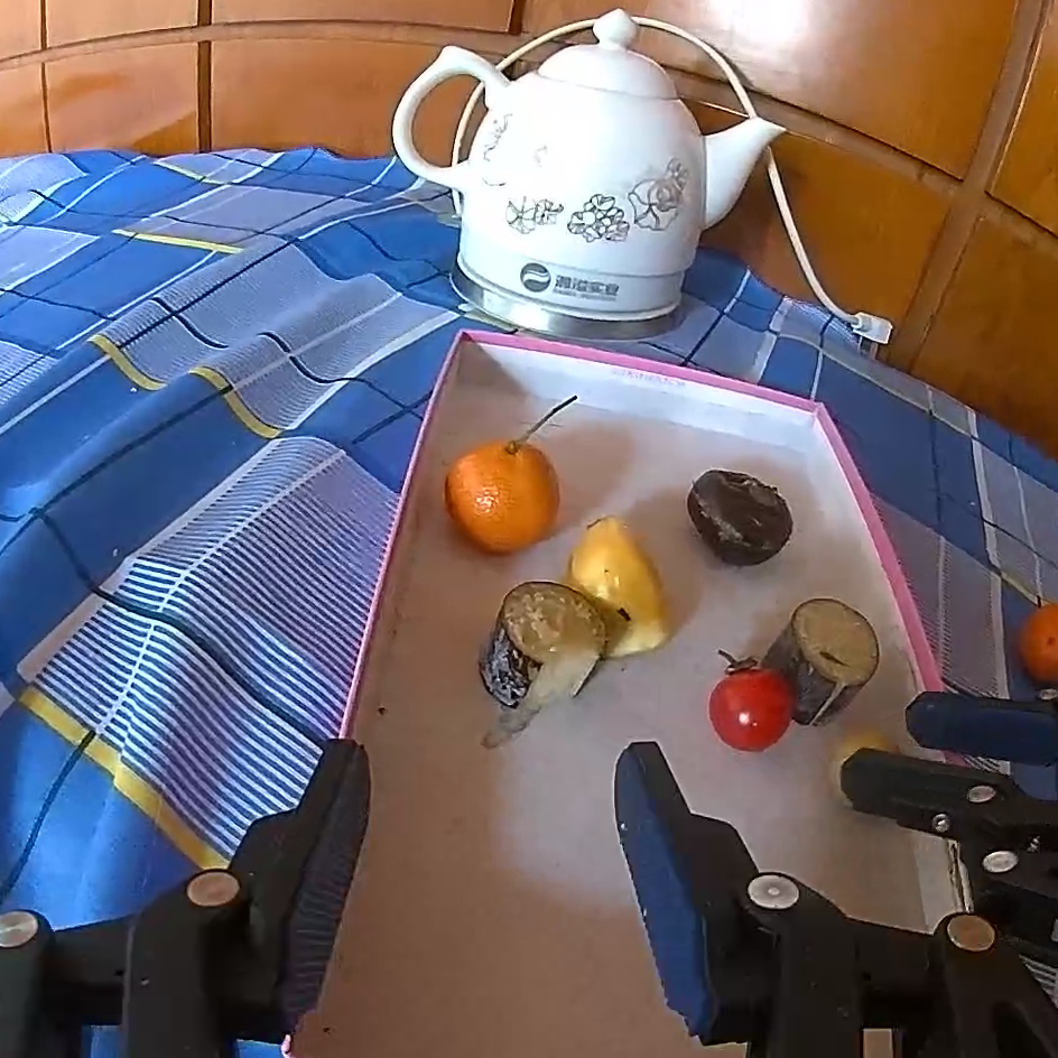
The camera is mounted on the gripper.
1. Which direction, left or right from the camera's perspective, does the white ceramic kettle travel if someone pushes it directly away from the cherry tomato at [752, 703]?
Left.
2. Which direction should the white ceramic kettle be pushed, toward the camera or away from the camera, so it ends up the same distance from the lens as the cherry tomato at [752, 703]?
Toward the camera.
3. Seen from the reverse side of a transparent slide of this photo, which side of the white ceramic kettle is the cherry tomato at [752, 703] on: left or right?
Left.
